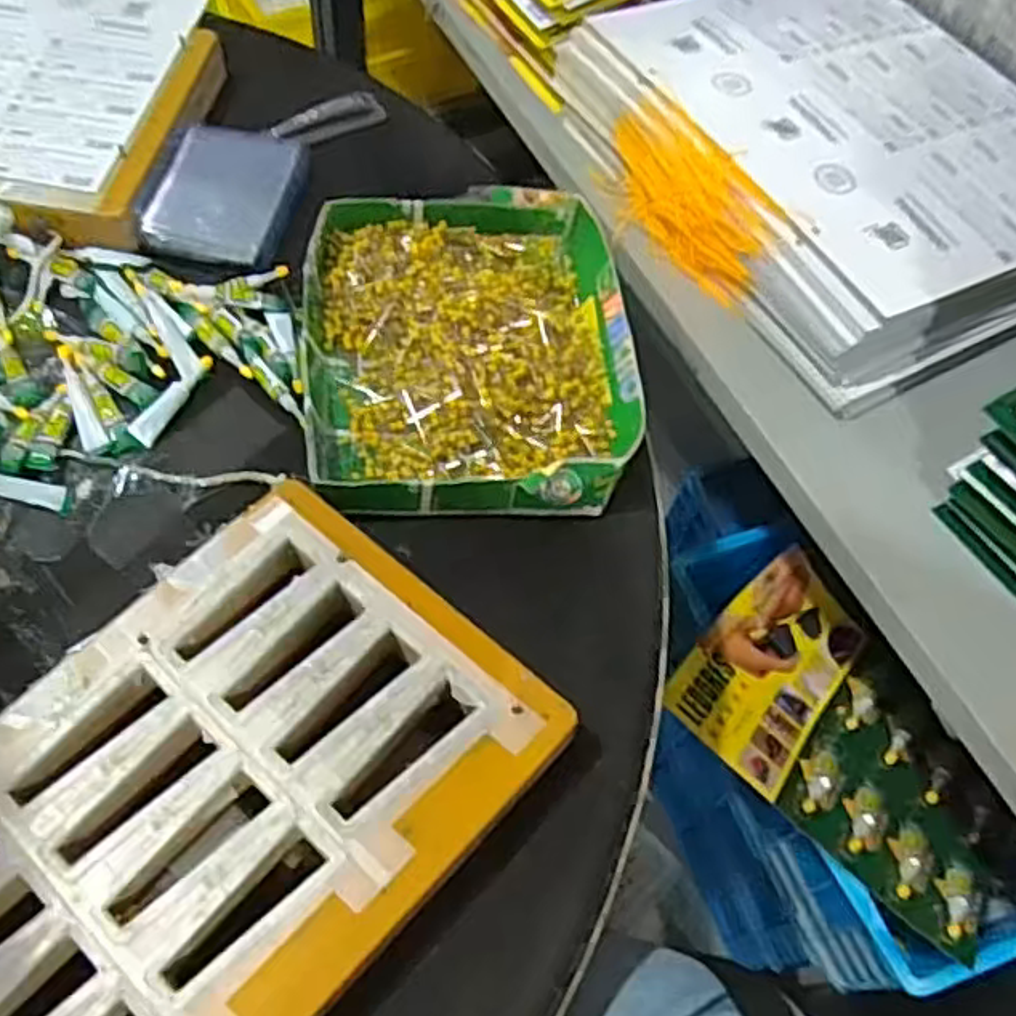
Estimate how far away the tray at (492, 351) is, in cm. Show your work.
Opposite edges: (299, 353), (636, 353)
Physical size ≈ 23.0 cm
Size in pixels = 636 − 299 = 337 px
Focal length ≈ 910 px
Depth = focal length × physical size ÷ size in pixels = 910 × 23.0 ÷ 337 = 62.1 cm
